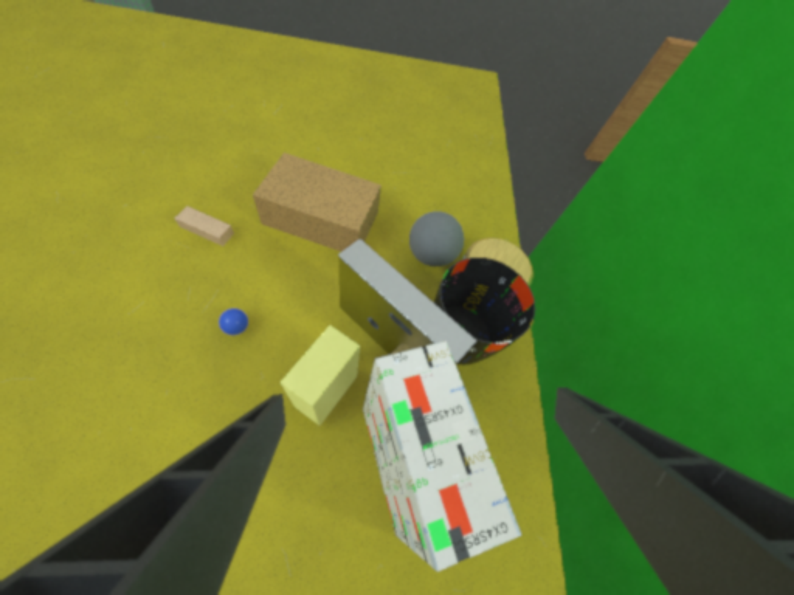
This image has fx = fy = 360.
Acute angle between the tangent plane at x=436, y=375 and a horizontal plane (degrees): 0
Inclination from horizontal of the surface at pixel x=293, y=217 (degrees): 89
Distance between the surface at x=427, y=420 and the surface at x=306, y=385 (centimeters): 11.0
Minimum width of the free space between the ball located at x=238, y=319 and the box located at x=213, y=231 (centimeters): 9.7
